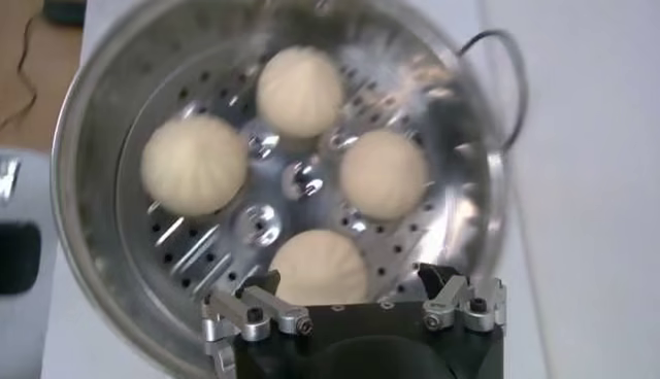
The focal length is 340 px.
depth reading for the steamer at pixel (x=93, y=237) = 20.3 centimetres.
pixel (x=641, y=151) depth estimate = 57.7 centimetres.
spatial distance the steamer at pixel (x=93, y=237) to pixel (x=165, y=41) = 15.0 centimetres.
